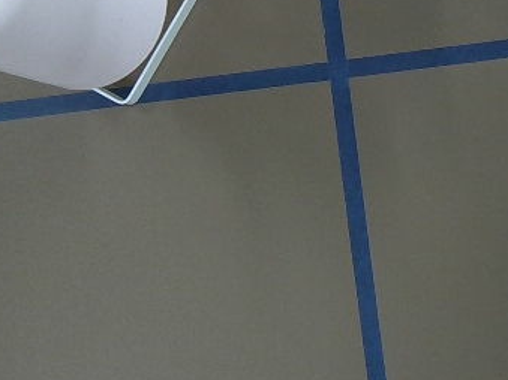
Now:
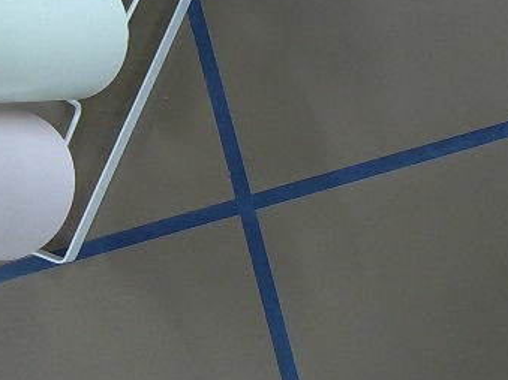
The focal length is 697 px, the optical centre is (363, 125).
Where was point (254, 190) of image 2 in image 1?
[349, 56]
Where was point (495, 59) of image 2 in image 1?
out of view
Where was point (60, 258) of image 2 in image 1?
[121, 98]
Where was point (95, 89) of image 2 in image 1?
out of view
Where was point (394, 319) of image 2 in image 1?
[487, 222]
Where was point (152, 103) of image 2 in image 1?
out of view
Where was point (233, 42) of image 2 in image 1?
out of view
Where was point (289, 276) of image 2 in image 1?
[377, 157]
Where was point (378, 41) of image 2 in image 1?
out of view
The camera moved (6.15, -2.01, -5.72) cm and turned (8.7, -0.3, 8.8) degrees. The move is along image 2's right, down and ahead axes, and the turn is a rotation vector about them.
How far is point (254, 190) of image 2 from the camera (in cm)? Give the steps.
Match in image 1: (349, 56)
Lens distortion: small
Without the rotation = (349, 56) rotated by (-8.7, 0.3, -8.8) degrees = (350, 164)
Parallax in x = 350 - 254 = 96 px
Pixels from centre = 350 - 363 = -13 px
Depth = (focal length * move right - pixels from centre * move ahead) / parallax = (697 * 6.15 - (-13) * (-5.72)) / 96 = (4286.55 - 74.36) / 96 = 4212.19 / 96 = 43.9 cm
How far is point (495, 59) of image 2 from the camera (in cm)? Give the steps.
Match in image 1: out of view, so can't triangulate
Depth by eye: about 44.1 cm
